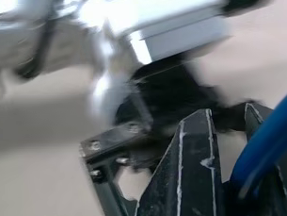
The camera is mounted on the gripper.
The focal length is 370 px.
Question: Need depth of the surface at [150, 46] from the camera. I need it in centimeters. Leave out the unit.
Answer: 14.9

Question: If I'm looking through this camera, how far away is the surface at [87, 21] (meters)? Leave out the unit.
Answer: 0.212

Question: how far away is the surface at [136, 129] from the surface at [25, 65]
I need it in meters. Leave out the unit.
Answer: 0.113

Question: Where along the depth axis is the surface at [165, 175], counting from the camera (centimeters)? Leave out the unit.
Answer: 7.0

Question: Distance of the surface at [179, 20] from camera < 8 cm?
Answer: No

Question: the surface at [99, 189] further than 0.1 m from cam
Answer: Yes

